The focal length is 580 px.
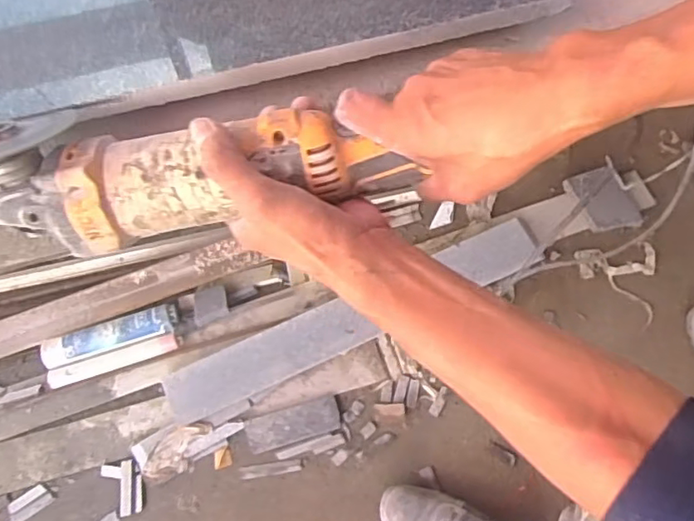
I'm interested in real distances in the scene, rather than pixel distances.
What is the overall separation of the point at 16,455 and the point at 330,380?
1.994 ft

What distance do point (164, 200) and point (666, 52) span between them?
0.968 ft

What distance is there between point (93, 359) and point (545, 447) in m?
1.009

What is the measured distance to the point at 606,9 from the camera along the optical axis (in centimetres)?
49.1

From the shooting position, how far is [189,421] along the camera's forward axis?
106.4 centimetres

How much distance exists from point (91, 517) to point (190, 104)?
2.982ft

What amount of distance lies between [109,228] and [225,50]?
0.155m

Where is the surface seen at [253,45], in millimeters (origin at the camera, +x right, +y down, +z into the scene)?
(-69, -158, 423)

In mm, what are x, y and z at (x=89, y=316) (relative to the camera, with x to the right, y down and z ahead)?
(-515, 112, 1150)

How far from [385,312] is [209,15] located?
0.267 meters

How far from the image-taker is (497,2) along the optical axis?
43.6 centimetres

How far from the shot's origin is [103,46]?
0.425 metres

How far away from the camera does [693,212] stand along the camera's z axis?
4.170ft

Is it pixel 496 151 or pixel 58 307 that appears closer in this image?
pixel 496 151

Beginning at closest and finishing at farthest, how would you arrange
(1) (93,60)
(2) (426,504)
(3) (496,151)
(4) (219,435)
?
(3) (496,151)
(1) (93,60)
(2) (426,504)
(4) (219,435)

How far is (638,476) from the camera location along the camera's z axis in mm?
277

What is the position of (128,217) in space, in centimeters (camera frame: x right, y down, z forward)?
(-14.2, -2.8, 37.4)

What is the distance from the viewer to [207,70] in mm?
413

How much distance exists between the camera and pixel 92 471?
3.503ft

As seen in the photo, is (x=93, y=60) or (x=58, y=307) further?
(x=58, y=307)

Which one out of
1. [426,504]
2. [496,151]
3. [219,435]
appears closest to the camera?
[496,151]

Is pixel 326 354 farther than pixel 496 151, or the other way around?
pixel 326 354

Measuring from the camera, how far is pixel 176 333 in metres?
1.118
